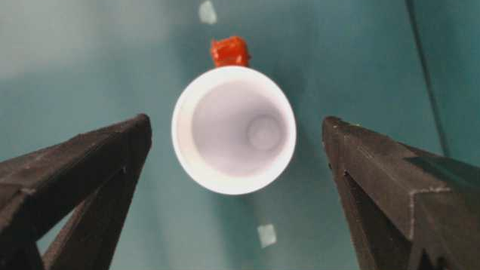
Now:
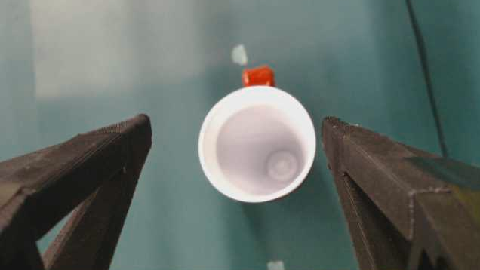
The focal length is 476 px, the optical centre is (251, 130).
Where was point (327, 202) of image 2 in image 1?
[313, 163]
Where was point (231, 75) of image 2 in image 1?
[200, 37]
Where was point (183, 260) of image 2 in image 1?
[173, 234]
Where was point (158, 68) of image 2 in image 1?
[119, 36]
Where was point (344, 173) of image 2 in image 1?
on the gripper
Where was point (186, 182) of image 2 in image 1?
[166, 155]
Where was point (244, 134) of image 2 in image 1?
[220, 110]
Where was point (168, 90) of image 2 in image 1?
[134, 59]
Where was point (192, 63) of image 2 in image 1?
[157, 27]
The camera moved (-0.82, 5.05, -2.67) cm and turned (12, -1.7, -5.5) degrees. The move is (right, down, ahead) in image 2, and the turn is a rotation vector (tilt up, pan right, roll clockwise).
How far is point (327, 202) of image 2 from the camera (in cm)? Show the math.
Match in image 1: (313, 163)
Lens distortion: small
Corrected for the turn = (313, 163) rotated by (-12, 1.7, 5.5) degrees = (322, 273)
Shift in y = 273 − 202 = 71 px
Pixels from centre = 273 − 130 = 143 px
Depth = (focal length × move down − pixels from centre × move ahead) / shift = (476 × 5.05 − 143 × (-2.67)) / 71 = (2403.8 − (-381.81)) / 71 = 2785.61 / 71 = 39.2 cm
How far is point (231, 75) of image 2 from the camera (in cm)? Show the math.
Match in image 1: (200, 37)
Lens distortion: small
Corrected for the turn = (200, 37) rotated by (-12, 1.7, 5.5) degrees = (219, 134)
Shift in y = 134 − 75 = 59 px
Pixels from centre = 134 − 130 = 4 px
Depth = (focal length × move down − pixels from centre × move ahead) / shift = (476 × 5.05 − 4 × (-2.67)) / 59 = (2403.8 − (-10.68)) / 59 = 2414.48 / 59 = 40.9 cm
